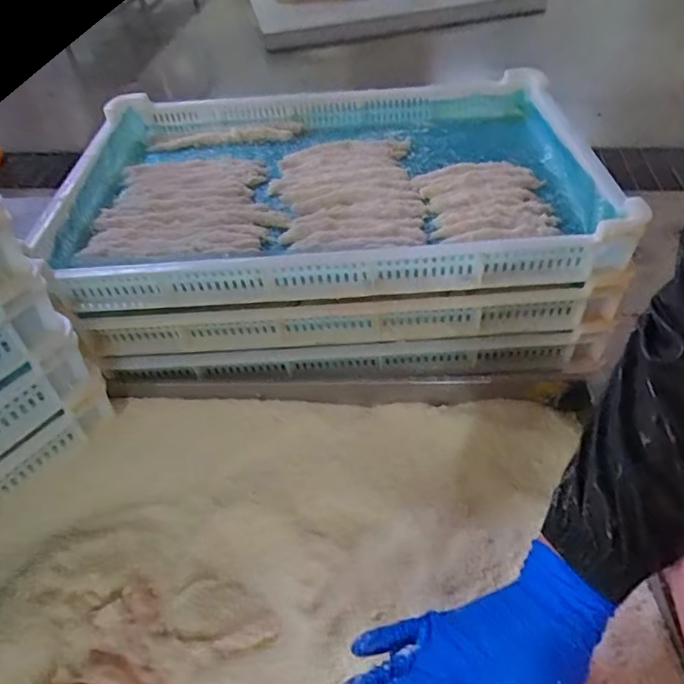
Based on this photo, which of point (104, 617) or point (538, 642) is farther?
point (104, 617)

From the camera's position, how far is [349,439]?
22.49 inches

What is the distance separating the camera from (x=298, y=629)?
18.16 inches

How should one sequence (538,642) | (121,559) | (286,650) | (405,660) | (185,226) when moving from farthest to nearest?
(185,226), (121,559), (286,650), (405,660), (538,642)

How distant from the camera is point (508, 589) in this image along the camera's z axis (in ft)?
1.250

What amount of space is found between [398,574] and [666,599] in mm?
199

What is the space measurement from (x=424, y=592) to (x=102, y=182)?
1.936 feet

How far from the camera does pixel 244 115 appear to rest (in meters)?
0.777

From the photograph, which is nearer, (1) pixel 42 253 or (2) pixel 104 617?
(2) pixel 104 617

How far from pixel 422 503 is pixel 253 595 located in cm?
17.4

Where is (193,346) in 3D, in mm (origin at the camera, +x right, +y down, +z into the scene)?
(-156, 4, 574)

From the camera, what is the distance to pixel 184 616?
1.548 ft

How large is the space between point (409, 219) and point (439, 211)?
3.8 cm

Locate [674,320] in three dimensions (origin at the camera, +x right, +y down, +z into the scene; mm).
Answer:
(200, -13, 329)

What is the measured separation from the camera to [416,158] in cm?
69.5

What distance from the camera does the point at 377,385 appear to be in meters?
0.572

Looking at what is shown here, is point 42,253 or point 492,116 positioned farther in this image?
point 492,116

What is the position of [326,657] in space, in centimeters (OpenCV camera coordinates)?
(-1.3, 25.7, 44.5)

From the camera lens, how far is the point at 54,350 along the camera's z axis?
46.8cm

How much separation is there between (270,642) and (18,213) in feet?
3.174

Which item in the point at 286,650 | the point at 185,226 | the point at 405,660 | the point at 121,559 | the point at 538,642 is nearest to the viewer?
the point at 538,642

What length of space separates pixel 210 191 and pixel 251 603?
44.6cm

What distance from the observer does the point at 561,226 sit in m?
0.567
